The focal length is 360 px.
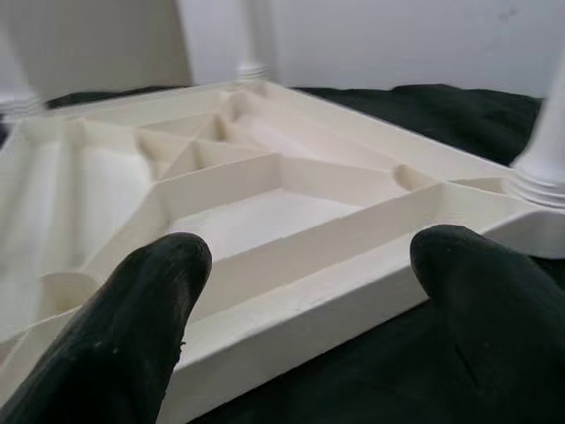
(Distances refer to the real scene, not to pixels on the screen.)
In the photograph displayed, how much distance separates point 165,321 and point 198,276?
0.070ft

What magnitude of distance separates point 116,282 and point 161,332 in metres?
0.013

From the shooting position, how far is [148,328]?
0.065 m

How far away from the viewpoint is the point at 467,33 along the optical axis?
0.467 m

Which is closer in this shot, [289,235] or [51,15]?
[289,235]

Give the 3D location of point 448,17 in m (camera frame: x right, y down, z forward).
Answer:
(0.220, -0.249, 0.470)

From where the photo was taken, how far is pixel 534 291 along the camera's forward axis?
6.5 centimetres

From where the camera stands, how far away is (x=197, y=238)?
9.6 cm

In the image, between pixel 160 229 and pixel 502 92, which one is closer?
pixel 160 229

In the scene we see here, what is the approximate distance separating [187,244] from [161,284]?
0.059ft

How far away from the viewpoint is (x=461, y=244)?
0.083 m

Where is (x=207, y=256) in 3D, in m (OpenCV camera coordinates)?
(-0.021, 0.014, 0.098)

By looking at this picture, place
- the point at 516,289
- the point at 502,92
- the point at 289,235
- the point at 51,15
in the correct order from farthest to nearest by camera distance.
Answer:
the point at 51,15 → the point at 502,92 → the point at 289,235 → the point at 516,289

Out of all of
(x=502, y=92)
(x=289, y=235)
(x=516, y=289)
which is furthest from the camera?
(x=502, y=92)

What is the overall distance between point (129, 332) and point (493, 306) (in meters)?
0.068

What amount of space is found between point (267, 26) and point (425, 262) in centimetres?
57.6

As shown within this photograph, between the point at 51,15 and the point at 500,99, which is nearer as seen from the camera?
the point at 500,99

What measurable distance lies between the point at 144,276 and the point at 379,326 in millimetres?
114

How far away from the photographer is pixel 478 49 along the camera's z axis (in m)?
0.467

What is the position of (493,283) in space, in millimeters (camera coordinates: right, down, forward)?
(42, 16, 72)

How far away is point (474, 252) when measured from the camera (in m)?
0.080

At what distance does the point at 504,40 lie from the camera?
1.481ft

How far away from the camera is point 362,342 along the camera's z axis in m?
0.148
